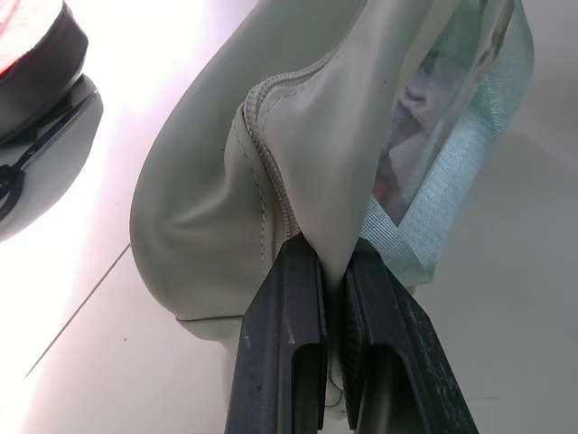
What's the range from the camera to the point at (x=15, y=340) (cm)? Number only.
22.7
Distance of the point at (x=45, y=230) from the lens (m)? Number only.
0.271
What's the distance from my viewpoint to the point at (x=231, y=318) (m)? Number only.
0.131
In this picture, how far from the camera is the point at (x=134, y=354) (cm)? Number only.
21.0
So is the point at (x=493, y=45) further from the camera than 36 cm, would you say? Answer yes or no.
no
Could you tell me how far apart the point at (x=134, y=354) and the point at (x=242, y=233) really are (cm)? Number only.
14.9
